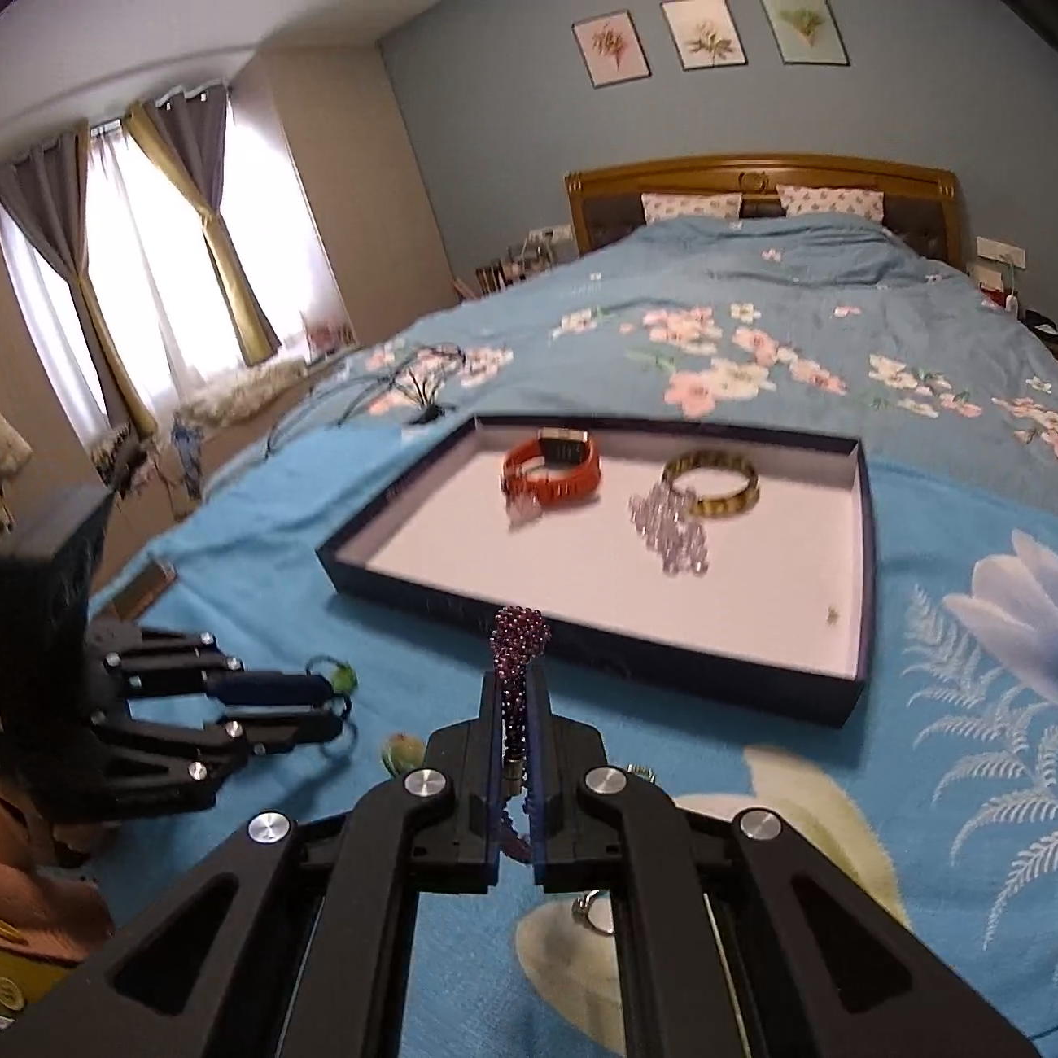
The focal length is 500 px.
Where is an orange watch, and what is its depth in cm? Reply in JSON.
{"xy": [526, 490], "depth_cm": 31.5}
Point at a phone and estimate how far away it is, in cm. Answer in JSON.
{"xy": [155, 578], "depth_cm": 39.0}
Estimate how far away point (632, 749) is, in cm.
18.1
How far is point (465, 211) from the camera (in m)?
2.335
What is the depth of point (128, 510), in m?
1.605
